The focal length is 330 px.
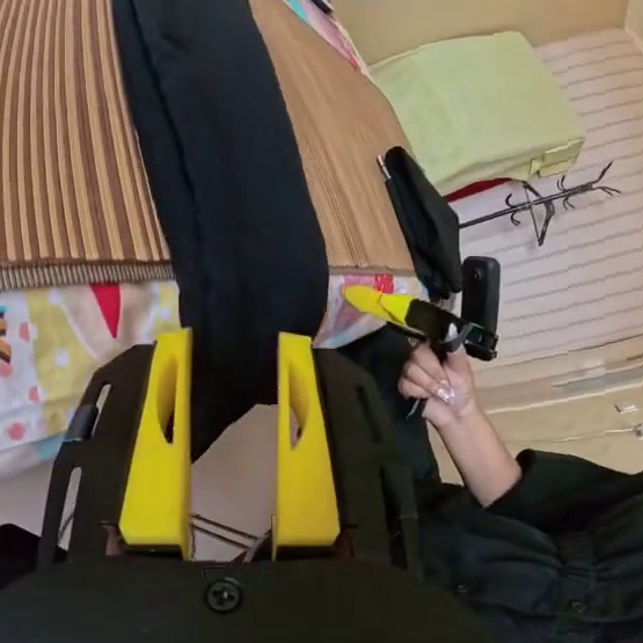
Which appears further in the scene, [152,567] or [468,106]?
[468,106]

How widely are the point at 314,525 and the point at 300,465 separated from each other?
0.016m

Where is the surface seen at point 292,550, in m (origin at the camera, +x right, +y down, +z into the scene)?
(-0.004, 0.047, 0.058)

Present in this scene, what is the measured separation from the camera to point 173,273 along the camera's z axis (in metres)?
0.198

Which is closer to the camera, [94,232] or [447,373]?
[94,232]

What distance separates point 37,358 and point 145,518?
125 millimetres

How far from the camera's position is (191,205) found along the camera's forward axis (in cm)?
20.0

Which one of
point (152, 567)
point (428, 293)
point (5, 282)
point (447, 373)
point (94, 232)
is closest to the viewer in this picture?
point (152, 567)

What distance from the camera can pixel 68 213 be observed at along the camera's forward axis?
13.6 cm

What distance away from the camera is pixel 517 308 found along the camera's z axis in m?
2.012

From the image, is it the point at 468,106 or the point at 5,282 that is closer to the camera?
the point at 5,282

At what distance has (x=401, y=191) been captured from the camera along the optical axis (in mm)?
758

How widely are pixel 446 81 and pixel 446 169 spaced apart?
510mm

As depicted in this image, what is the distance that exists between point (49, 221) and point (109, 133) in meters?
0.085

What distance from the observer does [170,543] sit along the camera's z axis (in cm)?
5.2

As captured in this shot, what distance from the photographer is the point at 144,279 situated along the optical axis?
0.580ft

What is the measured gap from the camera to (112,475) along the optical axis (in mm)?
60

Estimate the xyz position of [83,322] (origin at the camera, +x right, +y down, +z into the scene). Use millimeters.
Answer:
(-125, -1, 143)

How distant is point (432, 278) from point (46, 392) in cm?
80.4

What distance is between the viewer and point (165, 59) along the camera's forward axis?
0.600ft

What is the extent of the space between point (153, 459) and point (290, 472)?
3.3 centimetres

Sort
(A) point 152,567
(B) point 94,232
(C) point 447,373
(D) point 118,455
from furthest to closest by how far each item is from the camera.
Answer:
(C) point 447,373 > (B) point 94,232 > (D) point 118,455 > (A) point 152,567

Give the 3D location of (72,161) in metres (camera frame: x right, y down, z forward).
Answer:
(-0.139, -0.099, 0.141)
